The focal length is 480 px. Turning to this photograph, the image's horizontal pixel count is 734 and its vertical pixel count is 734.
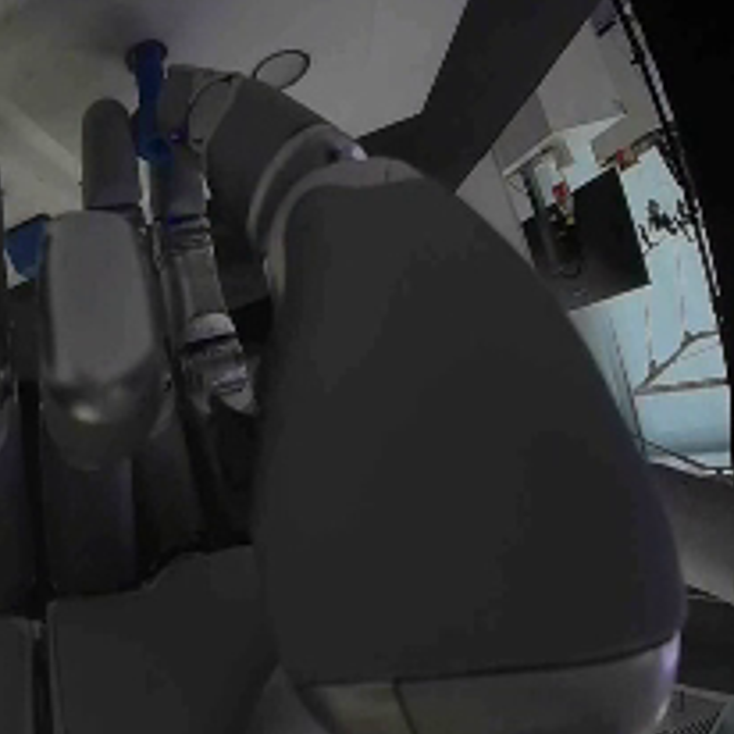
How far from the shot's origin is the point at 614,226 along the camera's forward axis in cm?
152.7

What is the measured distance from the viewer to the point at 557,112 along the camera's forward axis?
1444 mm

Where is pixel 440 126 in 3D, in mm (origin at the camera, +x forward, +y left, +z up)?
(306, -52, 127)

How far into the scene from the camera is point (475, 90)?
0.270m

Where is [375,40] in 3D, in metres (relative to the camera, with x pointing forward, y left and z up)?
(0.170, -0.006, 0.101)

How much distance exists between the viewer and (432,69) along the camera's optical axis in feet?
0.713

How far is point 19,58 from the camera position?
0.089 meters

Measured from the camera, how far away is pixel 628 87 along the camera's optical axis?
2.262 metres

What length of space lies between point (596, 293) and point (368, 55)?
1700 millimetres

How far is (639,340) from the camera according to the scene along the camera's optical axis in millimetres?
3738

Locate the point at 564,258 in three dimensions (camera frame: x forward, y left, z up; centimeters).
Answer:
(173.9, -75.4, 30.5)

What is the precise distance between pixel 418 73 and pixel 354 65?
0.053 metres

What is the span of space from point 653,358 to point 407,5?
4257 mm

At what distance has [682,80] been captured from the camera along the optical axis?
0.914 meters

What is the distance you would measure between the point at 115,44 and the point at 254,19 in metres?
0.041

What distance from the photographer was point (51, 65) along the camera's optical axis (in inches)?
3.87

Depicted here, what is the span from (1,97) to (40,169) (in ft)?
0.138
